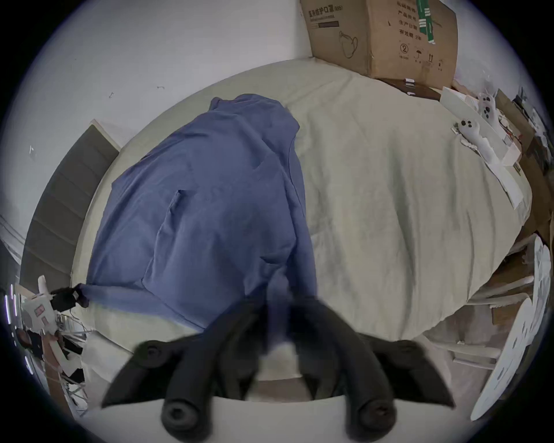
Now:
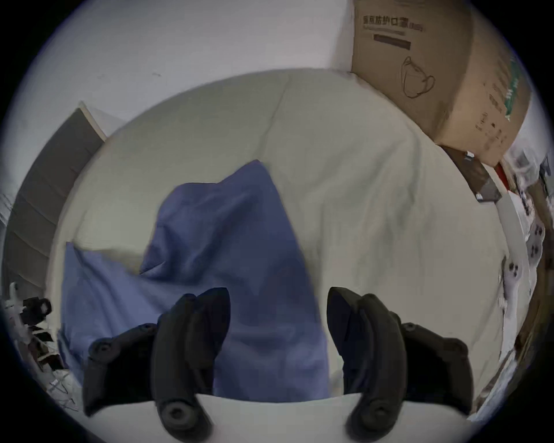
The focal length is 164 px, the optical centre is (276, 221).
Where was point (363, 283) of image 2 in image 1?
[311, 116]
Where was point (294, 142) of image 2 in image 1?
[271, 93]
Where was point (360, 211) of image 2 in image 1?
[306, 101]
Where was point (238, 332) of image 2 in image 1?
[250, 143]
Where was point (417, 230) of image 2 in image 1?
[344, 102]
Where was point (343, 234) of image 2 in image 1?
[298, 107]
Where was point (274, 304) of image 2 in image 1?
[267, 129]
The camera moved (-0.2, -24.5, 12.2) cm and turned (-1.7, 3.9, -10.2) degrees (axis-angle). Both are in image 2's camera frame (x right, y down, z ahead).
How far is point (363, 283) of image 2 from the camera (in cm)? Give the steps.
Match in image 1: (311, 116)
Lens distortion: too large to triangulate
Depth by eye ≈ 13.3 cm
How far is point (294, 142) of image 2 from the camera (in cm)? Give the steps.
Match in image 1: (271, 93)
Lens distortion: too large to triangulate
Depth by eye ≈ 23.0 cm
